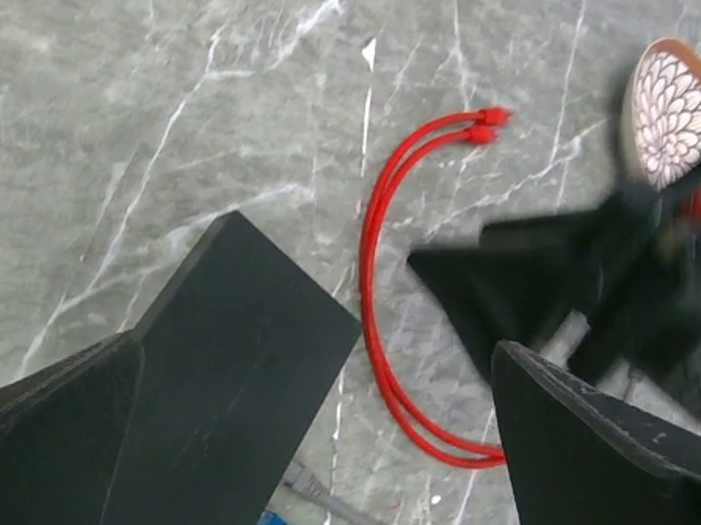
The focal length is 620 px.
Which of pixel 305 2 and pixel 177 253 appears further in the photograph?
pixel 305 2

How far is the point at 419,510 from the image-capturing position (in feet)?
1.268

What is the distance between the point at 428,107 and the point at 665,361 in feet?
0.880

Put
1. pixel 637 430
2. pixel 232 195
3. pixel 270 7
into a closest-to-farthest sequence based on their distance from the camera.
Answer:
1. pixel 637 430
2. pixel 232 195
3. pixel 270 7

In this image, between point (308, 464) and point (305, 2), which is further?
point (305, 2)

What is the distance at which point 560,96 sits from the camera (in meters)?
0.539

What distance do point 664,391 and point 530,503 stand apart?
129 millimetres

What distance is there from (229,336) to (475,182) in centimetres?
24.1

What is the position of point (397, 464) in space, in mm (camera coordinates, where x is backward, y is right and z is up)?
(-380, 29, -126)

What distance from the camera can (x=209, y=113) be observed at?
1.091 feet

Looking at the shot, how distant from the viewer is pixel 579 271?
0.217 meters

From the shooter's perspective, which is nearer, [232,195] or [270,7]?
[232,195]

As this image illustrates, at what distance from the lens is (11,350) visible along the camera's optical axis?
26.0 cm

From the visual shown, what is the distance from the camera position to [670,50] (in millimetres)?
610

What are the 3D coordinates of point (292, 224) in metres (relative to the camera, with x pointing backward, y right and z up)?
(-0.355, -0.034, 0.022)

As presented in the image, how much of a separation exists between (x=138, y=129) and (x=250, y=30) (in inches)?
3.74

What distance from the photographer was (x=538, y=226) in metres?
0.301

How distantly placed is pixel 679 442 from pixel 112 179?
27.4 centimetres

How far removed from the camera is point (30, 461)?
0.317 ft

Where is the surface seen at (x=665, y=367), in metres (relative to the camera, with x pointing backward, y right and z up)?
(-0.218, 0.112, -0.037)

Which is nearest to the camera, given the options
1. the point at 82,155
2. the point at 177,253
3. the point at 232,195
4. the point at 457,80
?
the point at 82,155

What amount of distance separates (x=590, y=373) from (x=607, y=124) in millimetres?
421

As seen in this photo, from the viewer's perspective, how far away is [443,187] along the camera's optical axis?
1.429ft
